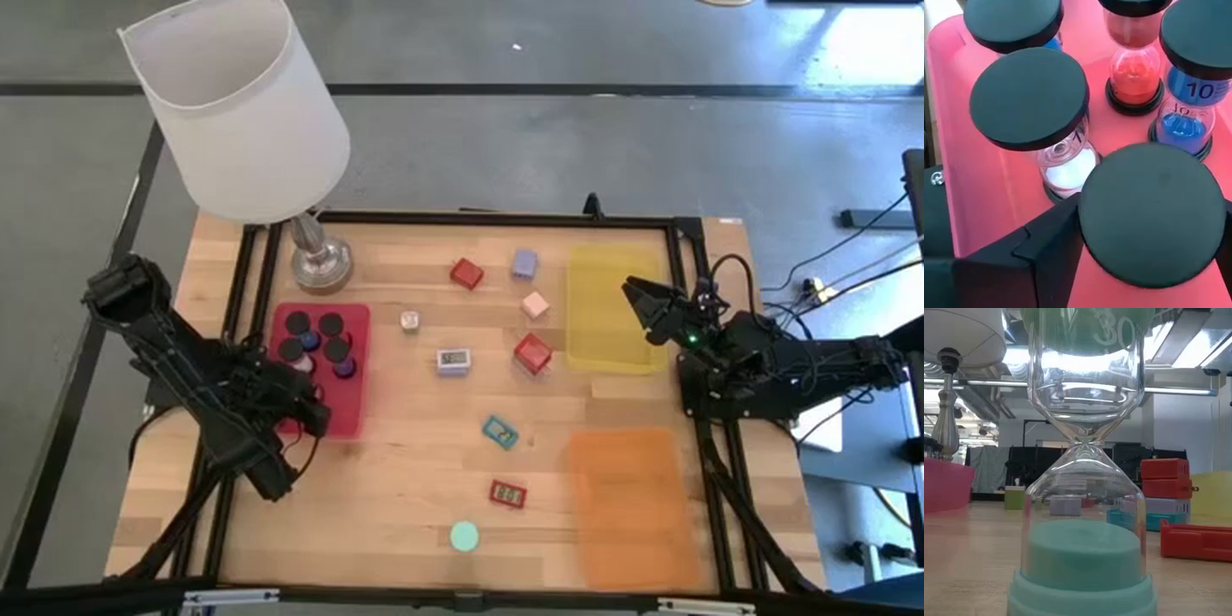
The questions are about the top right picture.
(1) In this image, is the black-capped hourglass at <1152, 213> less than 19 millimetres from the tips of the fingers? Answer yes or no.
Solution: No.
